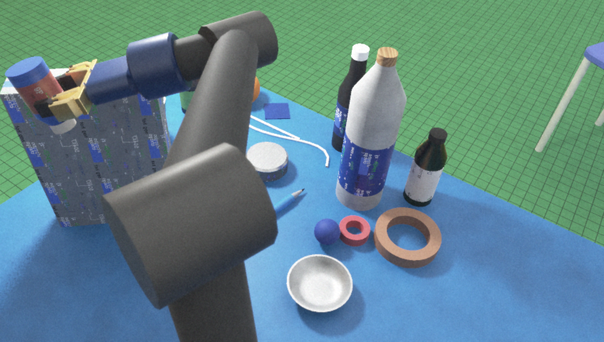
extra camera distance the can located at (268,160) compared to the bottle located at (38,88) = 374 mm
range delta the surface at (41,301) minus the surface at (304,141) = -286 mm
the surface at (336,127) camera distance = 990 mm
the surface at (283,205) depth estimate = 894 mm
